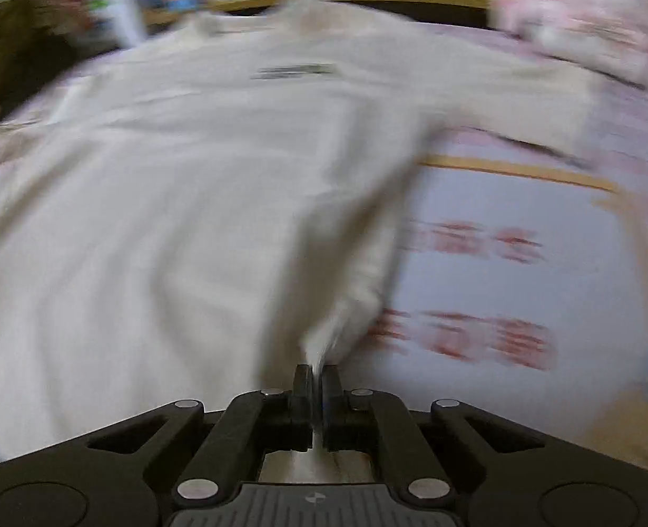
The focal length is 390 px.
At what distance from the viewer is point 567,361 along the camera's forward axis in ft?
0.492

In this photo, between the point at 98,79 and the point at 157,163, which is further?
the point at 98,79

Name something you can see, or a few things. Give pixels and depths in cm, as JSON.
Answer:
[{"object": "T-shirt", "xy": [177, 183], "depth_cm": 25.4}, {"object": "pink plush toy", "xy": [588, 24], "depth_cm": 30.5}]

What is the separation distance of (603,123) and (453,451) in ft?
1.065

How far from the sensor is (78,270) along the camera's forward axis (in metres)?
0.217

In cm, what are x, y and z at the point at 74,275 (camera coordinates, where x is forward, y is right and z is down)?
(21.6, -16.0, 0.6)

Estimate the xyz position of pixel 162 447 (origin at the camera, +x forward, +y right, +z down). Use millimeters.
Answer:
(63, -30, 34)

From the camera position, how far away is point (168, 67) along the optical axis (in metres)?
0.417

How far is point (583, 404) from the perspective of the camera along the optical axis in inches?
5.38

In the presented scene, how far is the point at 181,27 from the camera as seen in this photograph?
0.506 metres

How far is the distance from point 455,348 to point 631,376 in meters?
0.094

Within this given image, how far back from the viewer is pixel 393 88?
0.300 m

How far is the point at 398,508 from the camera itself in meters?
0.050

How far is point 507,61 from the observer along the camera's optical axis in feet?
1.082

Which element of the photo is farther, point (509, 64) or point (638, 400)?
point (509, 64)

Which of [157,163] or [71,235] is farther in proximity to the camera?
[157,163]

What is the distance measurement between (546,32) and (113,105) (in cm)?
51.5

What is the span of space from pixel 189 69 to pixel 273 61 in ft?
0.352
